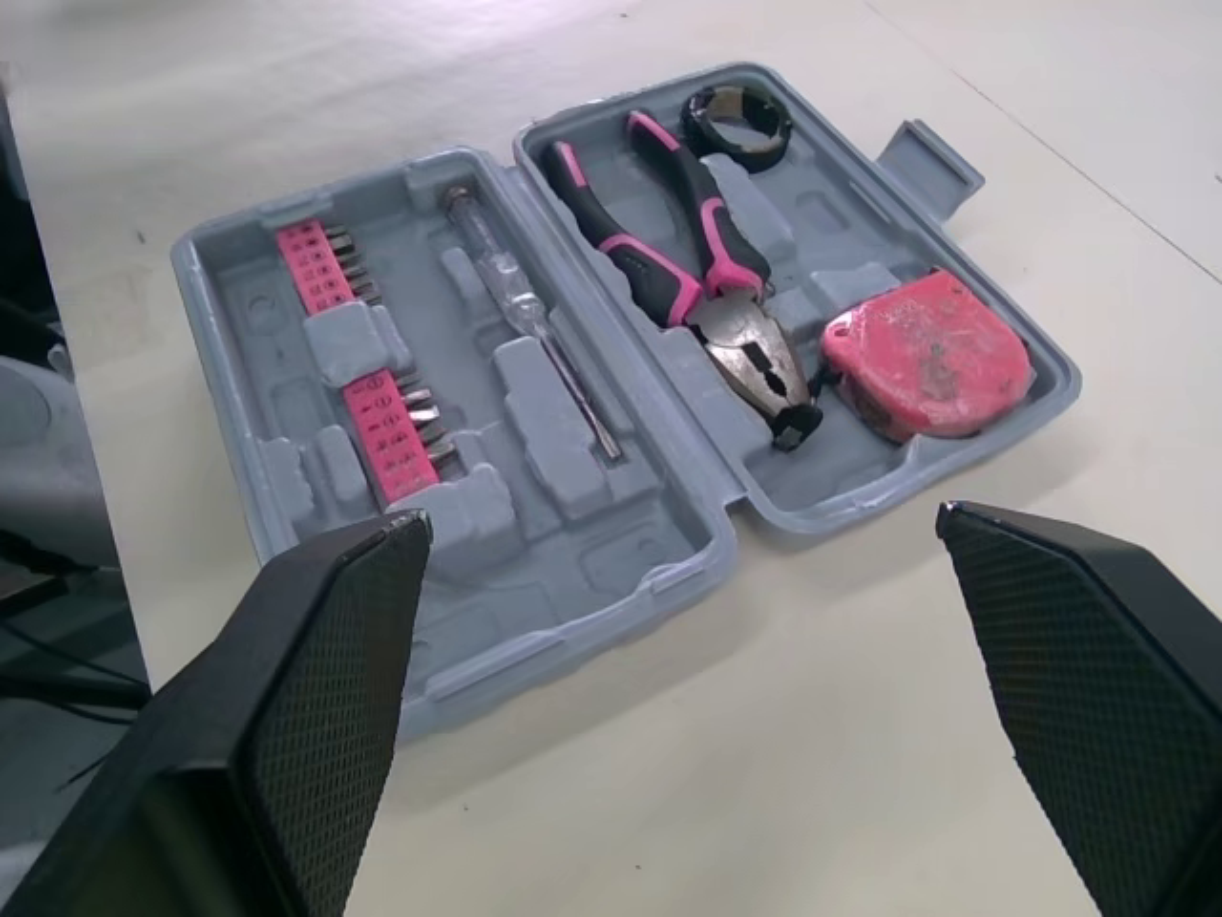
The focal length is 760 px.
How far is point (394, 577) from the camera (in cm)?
8.8
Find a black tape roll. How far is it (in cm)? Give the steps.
Pixel: (715, 106)
Edges: (683, 108), (787, 140)
Size in pixels = √((787 - 683)² + (140 - 108)²) = 109 px
Real size ≈ 4.5 cm
Distance from the camera = focal length × real size / size in pixels = 760 × 4.5 / 109 = 31.4 cm
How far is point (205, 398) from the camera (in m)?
0.255
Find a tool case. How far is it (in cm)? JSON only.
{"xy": [566, 549], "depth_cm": 21.7}
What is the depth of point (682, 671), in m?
0.210
